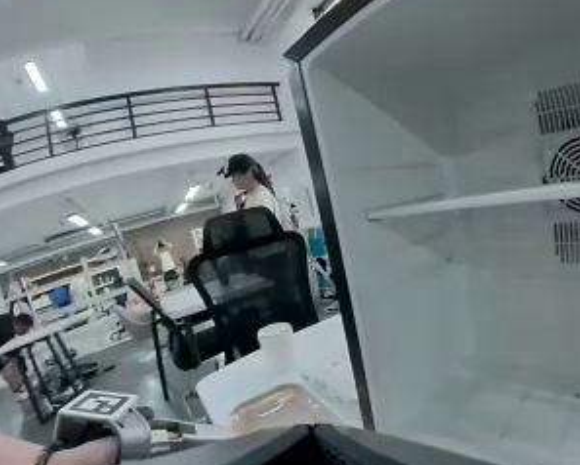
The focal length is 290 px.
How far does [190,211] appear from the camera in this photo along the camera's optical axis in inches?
229.24

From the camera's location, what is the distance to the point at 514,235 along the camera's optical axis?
30.8 centimetres

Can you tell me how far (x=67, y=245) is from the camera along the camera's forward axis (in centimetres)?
493.8

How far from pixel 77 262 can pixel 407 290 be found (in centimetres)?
634.0

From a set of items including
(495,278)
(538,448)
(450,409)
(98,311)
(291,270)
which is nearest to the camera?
(538,448)

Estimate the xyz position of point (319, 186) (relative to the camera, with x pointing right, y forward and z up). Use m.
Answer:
(0.027, 0.281, 0.044)

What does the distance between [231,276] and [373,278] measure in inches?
40.40

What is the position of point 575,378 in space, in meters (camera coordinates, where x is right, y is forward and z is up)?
(0.348, 0.239, -0.162)

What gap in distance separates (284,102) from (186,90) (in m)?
1.626

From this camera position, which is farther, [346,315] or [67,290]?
[67,290]

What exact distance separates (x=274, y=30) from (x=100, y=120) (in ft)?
10.554

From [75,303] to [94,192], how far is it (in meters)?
1.882

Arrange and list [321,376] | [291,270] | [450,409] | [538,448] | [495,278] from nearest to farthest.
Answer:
[538,448] < [450,409] < [495,278] < [321,376] < [291,270]

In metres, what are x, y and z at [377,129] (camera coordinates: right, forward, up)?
(0.091, 0.305, 0.111)

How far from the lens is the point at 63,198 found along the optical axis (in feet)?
13.888

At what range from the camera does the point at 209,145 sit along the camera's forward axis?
464.8cm

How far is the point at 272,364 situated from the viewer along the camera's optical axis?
597mm

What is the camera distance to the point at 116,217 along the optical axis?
5.428m

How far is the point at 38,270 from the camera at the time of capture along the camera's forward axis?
15.530ft

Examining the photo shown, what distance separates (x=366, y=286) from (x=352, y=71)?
0.207 meters

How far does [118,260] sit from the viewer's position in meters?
4.953

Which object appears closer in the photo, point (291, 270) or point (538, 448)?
point (538, 448)

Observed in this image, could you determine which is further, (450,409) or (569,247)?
(450,409)
